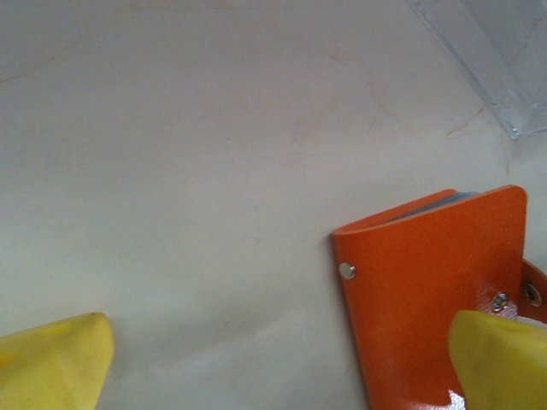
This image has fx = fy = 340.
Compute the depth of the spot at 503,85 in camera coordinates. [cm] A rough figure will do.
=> 16 cm.
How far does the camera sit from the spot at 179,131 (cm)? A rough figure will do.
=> 11 cm.
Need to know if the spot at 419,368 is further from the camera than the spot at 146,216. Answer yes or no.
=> Yes.
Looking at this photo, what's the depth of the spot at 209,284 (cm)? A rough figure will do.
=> 11 cm.
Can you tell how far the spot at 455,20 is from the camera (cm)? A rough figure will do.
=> 15 cm.
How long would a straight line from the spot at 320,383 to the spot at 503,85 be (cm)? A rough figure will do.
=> 16 cm.
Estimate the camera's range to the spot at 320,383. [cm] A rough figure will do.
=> 13 cm.
